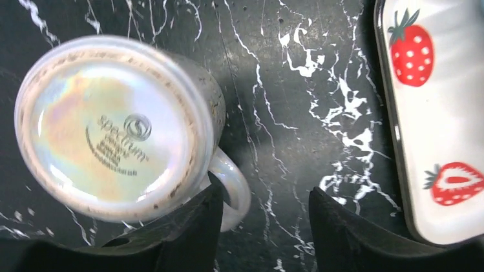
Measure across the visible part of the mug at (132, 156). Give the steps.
True size ≈ 8.1 cm
Edges: (127, 221), (141, 43)
Size in the image = sqrt((141 - 127)^2 + (221 - 43)^2) = 179 px
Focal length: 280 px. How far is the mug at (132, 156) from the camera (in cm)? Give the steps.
Depth = focal length * true size / size in the image = 280 * 8.1 / 179 = 12.7 cm
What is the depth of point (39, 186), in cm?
24.0
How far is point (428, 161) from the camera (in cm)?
26.5
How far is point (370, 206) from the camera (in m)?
0.277
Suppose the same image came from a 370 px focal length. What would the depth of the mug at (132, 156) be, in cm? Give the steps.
Depth = focal length * true size / size in the image = 370 * 8.1 / 179 = 16.7 cm
